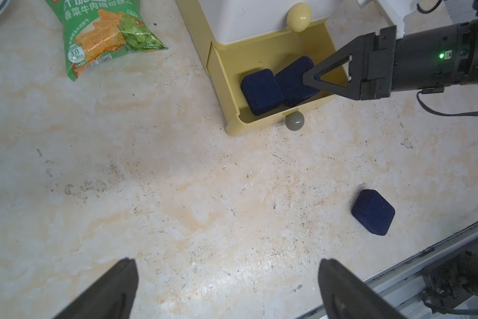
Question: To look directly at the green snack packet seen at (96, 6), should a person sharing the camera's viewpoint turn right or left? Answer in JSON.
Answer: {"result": "left"}

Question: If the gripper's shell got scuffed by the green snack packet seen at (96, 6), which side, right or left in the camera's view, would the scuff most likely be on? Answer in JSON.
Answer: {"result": "left"}

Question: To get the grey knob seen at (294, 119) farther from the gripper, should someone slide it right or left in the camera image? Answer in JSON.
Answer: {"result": "right"}

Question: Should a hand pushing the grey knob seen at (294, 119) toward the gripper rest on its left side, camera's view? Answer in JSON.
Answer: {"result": "no"}

